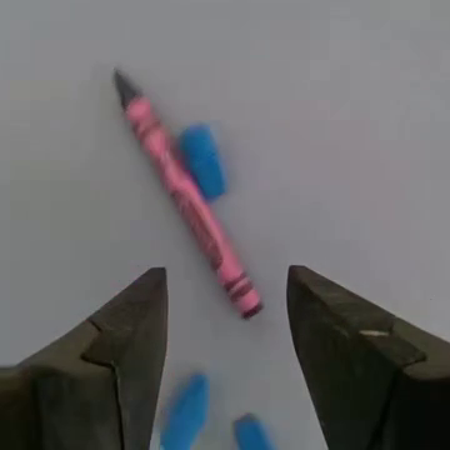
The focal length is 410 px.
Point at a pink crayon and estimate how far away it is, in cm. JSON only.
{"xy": [153, 135], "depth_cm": 13.6}
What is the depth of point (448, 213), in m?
0.147
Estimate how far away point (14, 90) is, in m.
0.137
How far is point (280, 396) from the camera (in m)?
0.143
